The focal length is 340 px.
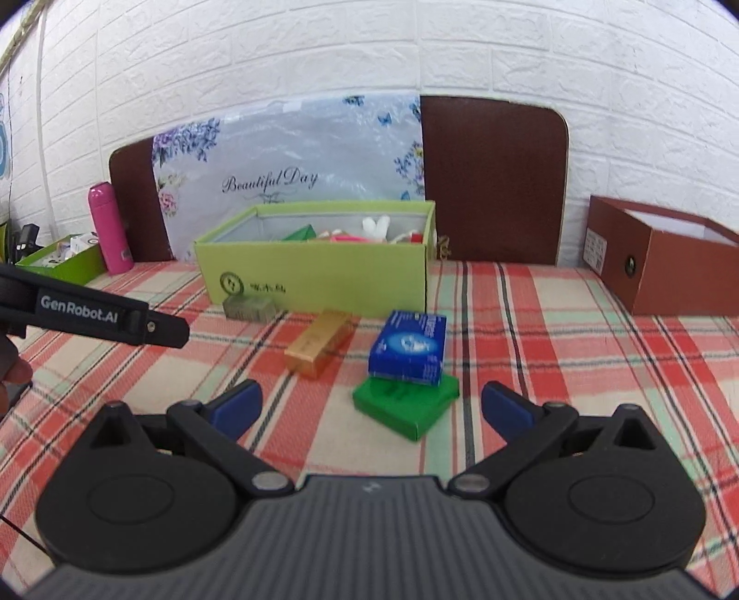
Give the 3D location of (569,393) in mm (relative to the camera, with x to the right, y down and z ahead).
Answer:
(168, 79, 249)

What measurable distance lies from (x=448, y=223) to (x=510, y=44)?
293 mm

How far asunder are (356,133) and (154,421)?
1.486 feet

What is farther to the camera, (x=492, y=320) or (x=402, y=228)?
(x=402, y=228)

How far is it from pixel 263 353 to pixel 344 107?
0.345m

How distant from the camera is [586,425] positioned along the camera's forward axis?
0.075 m

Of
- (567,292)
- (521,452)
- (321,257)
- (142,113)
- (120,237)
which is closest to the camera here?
(521,452)

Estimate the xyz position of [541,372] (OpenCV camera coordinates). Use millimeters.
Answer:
(152, 65, 276)

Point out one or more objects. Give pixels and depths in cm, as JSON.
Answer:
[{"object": "blue carton", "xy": [409, 346], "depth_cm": 26.5}, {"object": "green pack", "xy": [407, 404], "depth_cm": 23.5}, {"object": "gold carton", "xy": [319, 342], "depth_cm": 29.9}]

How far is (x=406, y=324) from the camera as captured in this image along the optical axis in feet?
1.028

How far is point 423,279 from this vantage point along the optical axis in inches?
13.06

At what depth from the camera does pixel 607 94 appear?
35.2 centimetres

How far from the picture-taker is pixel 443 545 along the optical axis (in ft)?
0.135

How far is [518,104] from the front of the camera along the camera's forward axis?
0.382 metres

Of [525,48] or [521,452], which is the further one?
[525,48]

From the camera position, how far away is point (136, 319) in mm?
127

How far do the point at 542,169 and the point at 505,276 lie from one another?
16.6 cm

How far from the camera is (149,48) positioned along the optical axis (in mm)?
419
